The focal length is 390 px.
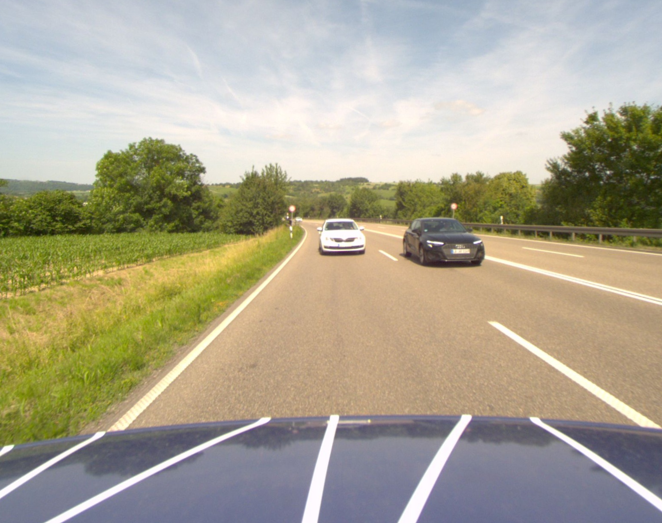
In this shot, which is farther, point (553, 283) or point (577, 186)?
point (577, 186)

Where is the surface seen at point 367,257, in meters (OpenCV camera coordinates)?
(1.41, -0.17, 15.20)

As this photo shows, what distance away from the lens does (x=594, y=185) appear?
21.8 metres

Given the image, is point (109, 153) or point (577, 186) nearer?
point (577, 186)

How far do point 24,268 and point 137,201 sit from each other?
1156 inches

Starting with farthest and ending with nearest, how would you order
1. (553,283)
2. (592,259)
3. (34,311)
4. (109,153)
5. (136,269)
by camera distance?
1. (109,153)
2. (136,269)
3. (592,259)
4. (34,311)
5. (553,283)

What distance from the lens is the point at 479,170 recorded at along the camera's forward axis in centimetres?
4304

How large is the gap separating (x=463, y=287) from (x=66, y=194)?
39399 millimetres

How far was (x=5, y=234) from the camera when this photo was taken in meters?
31.8

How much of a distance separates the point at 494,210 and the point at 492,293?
1241 inches

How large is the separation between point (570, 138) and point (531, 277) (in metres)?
17.7

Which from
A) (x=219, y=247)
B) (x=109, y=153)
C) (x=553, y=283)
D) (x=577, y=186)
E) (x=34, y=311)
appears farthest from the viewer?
(x=109, y=153)

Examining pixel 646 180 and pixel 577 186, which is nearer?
pixel 646 180

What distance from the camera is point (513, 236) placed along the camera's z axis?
26117mm

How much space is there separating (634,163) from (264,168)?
145ft

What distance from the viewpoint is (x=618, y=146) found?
21358 millimetres

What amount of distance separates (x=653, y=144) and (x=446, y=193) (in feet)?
91.4

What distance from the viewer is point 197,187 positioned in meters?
49.8

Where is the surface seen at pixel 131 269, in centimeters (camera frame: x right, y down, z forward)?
(-946, 30, 1871)

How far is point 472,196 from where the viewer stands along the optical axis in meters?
42.1

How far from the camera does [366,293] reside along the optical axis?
27.8ft

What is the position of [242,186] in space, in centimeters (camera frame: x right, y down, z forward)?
(-1232, -1046, 5359)

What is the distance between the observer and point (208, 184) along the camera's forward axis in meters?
51.8
